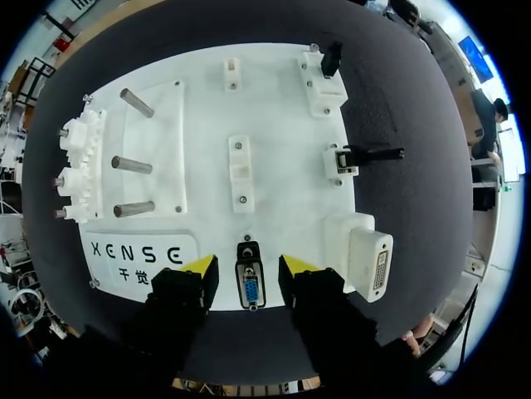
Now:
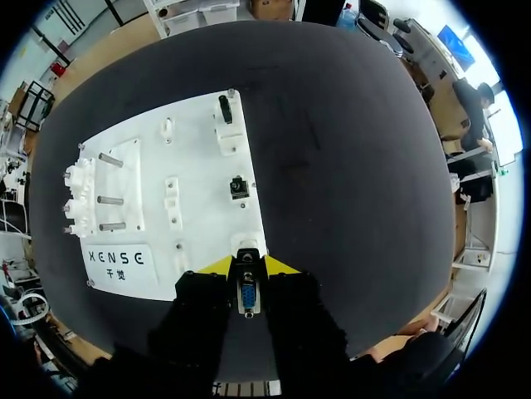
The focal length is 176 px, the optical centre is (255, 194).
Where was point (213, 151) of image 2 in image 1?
[299, 109]
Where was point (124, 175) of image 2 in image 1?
[156, 130]
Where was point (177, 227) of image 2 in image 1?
[247, 209]
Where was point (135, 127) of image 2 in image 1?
[175, 69]
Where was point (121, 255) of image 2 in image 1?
[144, 250]
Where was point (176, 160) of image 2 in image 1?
[245, 113]
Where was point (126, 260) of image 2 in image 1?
[152, 258]
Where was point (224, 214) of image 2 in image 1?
[314, 193]
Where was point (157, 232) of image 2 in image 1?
[209, 216]
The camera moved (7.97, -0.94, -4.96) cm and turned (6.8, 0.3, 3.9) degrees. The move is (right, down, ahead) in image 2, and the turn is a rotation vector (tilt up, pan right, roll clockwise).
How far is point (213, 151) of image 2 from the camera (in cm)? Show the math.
Match in image 1: (299, 109)
Lens distortion: too large to triangulate
Depth by eye ≈ 19.0 cm
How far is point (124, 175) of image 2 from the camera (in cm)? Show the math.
Match in image 1: (156, 130)
Lens distortion: too large to triangulate
Depth by eye ≈ 17.8 cm
